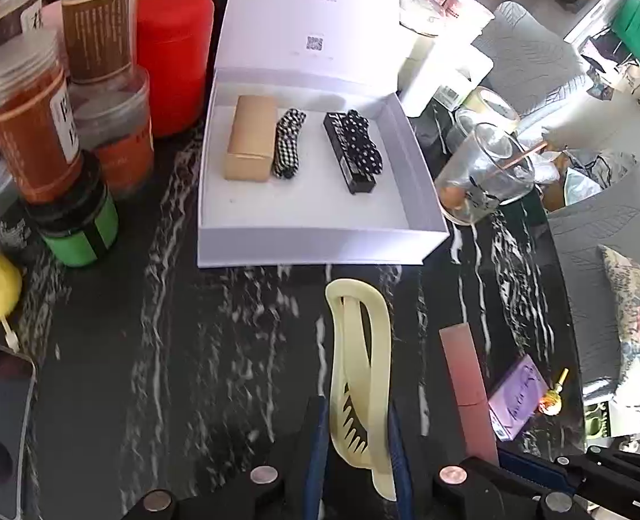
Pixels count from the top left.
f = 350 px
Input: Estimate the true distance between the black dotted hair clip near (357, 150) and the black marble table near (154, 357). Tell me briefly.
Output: approx 280 mm
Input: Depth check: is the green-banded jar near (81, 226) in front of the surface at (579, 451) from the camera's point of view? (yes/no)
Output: yes
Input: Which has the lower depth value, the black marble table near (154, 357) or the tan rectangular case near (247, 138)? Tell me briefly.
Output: The black marble table is closer to the camera.
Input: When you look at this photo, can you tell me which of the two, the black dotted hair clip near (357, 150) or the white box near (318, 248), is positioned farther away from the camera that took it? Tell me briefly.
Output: My answer is the black dotted hair clip.
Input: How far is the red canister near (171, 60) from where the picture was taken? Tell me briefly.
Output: 271 mm, roughly.
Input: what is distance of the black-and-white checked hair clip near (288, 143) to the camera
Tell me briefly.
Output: The depth is 356 mm.
